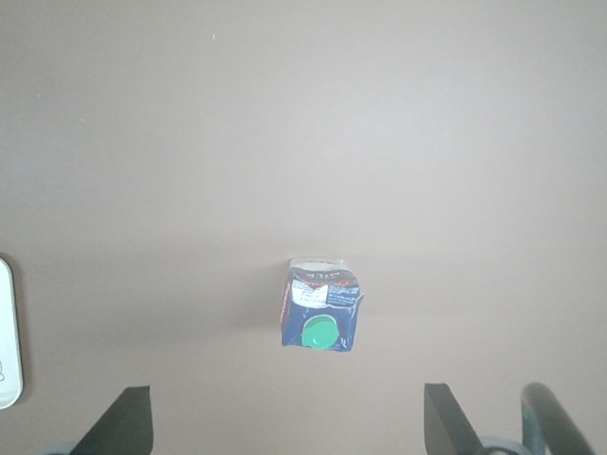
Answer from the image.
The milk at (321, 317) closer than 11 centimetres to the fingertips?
no
